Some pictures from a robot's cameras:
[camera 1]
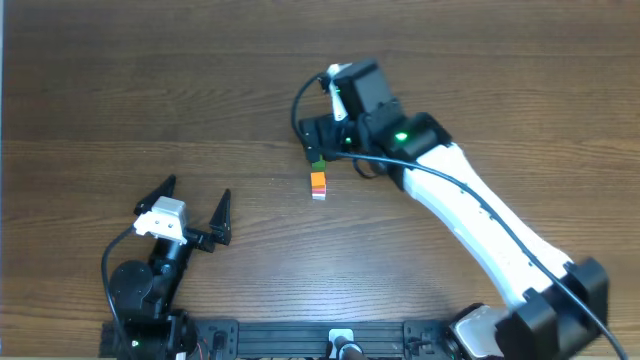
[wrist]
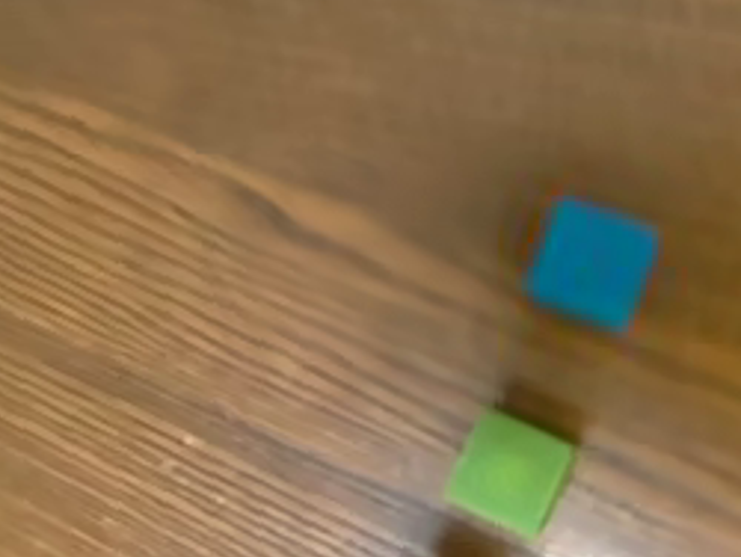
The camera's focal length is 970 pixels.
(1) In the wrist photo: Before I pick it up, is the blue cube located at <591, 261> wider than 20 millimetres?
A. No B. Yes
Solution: B
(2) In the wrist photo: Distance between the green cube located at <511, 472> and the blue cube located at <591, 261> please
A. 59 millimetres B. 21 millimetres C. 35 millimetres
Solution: A
